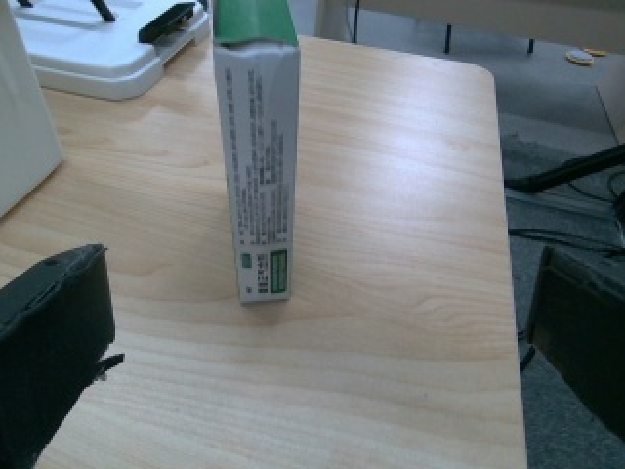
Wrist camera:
Which of these is closer to the viewer: pixel (317, 131) or pixel (260, 43)? Answer: Pixel (260, 43)
How far from the camera would you say pixel (416, 153) is? Answer: 340 millimeters
In this picture, how far from the camera is pixel (315, 186)? Answer: 301 millimeters
